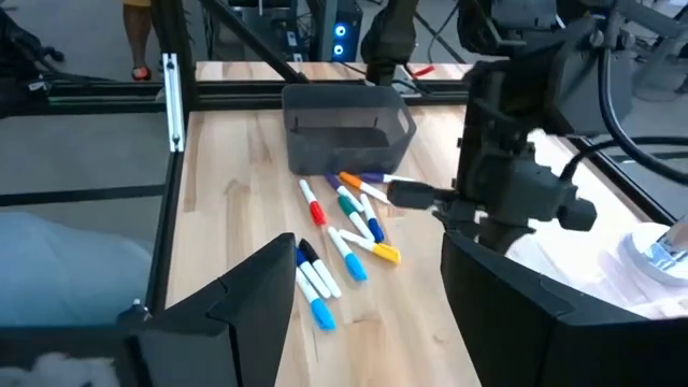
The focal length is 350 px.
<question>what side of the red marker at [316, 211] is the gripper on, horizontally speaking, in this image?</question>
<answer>Right</answer>
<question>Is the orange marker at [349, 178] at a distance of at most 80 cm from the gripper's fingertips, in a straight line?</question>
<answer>Yes</answer>
